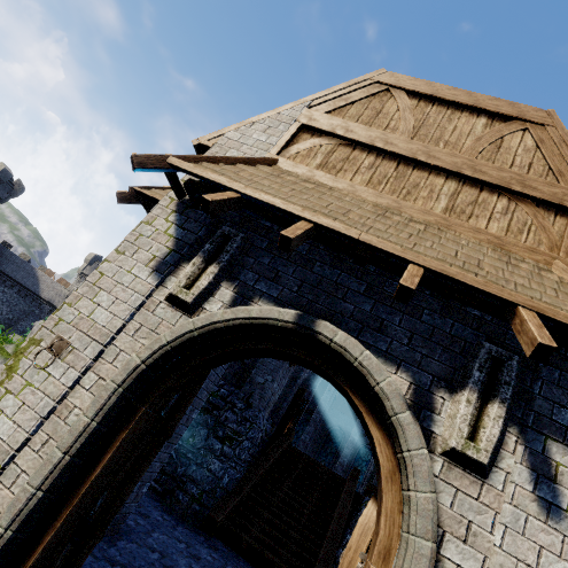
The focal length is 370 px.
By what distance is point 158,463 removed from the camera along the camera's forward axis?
7.18 meters

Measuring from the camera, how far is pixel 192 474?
429 inches

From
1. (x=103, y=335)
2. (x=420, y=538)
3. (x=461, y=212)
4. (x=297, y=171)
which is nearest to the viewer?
(x=420, y=538)

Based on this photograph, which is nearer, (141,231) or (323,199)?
(323,199)

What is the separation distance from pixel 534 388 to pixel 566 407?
0.31m

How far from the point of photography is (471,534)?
3310 mm

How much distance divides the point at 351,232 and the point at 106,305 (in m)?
3.23

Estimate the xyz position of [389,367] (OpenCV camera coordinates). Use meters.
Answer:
(1.19, 0.93, 4.09)

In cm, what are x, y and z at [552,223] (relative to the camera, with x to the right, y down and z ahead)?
(368, -84, 487)

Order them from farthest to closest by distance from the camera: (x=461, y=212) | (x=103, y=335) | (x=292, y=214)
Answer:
(x=461, y=212), (x=103, y=335), (x=292, y=214)

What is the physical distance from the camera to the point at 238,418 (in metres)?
11.9

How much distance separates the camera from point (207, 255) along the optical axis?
4950 mm

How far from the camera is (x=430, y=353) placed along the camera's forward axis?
4.12 metres

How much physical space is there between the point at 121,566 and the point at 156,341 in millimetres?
4259

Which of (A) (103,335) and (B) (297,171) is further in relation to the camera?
(B) (297,171)

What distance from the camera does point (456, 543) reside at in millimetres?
3290

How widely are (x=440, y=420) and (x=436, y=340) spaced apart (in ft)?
2.88

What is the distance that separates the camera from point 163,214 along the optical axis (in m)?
5.47

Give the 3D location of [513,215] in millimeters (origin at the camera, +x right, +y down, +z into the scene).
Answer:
(3213, -970, 4982)

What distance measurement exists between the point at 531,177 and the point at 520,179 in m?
0.18

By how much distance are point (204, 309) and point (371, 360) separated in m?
2.14

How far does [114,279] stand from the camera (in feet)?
16.4

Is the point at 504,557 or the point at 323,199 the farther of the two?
the point at 323,199
